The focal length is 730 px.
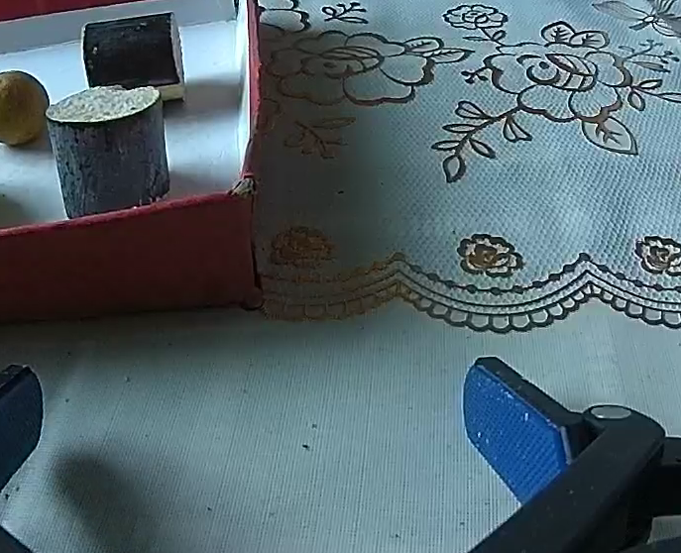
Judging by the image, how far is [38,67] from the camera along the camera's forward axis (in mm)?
297

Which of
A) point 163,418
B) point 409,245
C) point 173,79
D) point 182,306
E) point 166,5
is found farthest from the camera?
point 166,5

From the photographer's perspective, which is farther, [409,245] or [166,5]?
[166,5]

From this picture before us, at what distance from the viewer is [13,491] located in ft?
0.484

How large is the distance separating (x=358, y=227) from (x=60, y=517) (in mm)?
117

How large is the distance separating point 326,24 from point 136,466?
23.4 centimetres

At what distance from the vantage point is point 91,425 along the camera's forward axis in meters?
0.162

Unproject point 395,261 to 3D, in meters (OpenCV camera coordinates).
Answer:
(0.015, -0.004, 0.204)

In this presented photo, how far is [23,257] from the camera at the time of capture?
0.161 m

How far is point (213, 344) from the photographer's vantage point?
18.2 cm

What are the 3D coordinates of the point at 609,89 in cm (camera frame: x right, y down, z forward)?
(10.6, -7.0, 27.0)

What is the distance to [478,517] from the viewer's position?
14.4 cm

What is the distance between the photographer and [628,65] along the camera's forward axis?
27.9 cm

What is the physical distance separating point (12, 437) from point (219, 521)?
48 millimetres

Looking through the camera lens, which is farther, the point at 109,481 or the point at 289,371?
the point at 289,371

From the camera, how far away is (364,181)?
0.232m

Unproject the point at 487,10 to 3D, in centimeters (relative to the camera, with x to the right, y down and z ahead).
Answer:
(7.3, -12.6, 33.6)

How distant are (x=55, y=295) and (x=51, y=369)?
19 millimetres

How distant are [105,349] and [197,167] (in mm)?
77

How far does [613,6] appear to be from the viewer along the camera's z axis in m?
0.335

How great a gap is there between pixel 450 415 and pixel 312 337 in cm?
4.0

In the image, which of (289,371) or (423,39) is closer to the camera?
(289,371)

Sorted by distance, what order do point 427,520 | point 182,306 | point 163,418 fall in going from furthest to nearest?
point 182,306 → point 163,418 → point 427,520
